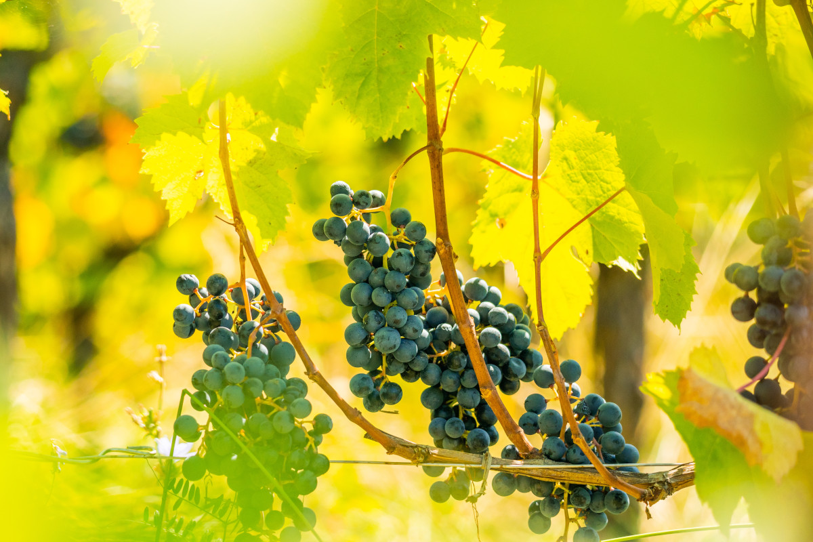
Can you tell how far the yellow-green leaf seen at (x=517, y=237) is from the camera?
Roughly 521 millimeters.

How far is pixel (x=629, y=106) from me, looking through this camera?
Roughly 413 millimeters.

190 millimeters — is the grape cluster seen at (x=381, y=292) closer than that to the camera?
No.

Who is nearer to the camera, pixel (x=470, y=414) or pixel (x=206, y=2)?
Pixel (x=206, y=2).

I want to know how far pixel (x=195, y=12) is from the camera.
Roughly 389 millimeters.

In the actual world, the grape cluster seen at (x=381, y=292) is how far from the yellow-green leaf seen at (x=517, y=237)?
Roughly 128 millimeters.

